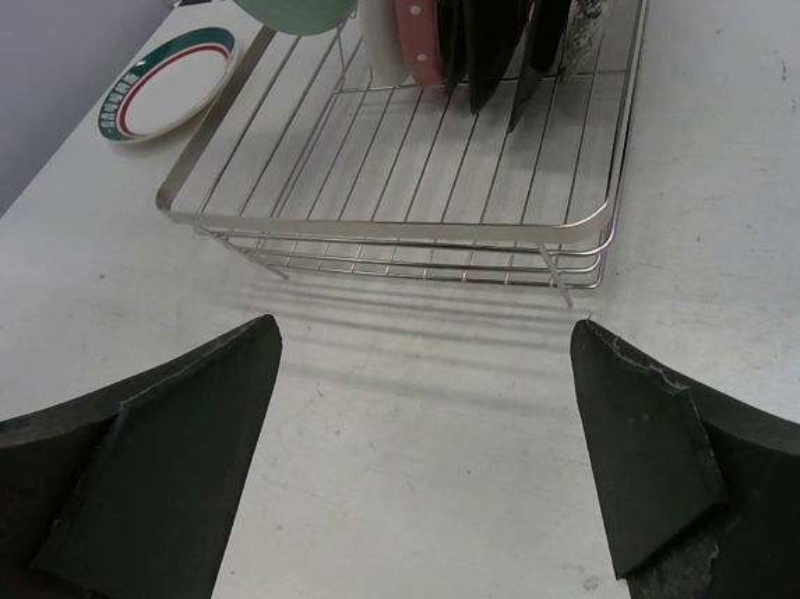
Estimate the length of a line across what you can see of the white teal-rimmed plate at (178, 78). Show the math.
Actual size ~ 19.6 cm
Edge pixels: (104, 134), (233, 37)
Apparent size = sqrt((233 - 104)**2 + (134 - 37)**2) = 161 px
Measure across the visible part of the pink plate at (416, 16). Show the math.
Actual size ~ 2.7 cm
Edge pixels: (397, 8), (436, 7)
Apparent size = sqrt((436 - 397)**2 + (8 - 7)**2) = 39 px
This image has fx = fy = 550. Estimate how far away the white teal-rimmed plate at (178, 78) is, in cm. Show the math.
Depth = focal length * actual size / apparent size = 550 * 19.6 / 161 = 67.0 cm
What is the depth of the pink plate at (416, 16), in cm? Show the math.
Depth = focal length * actual size / apparent size = 550 * 2.7 / 39 = 38.1 cm
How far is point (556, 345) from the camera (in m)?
0.34
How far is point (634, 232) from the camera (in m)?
0.37
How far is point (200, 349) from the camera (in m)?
0.12
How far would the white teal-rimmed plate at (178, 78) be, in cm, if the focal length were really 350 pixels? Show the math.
Depth = focal length * actual size / apparent size = 350 * 19.6 / 161 = 42.6 cm
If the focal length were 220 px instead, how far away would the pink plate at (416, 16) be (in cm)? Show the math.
Depth = focal length * actual size / apparent size = 220 * 2.7 / 39 = 15.2 cm
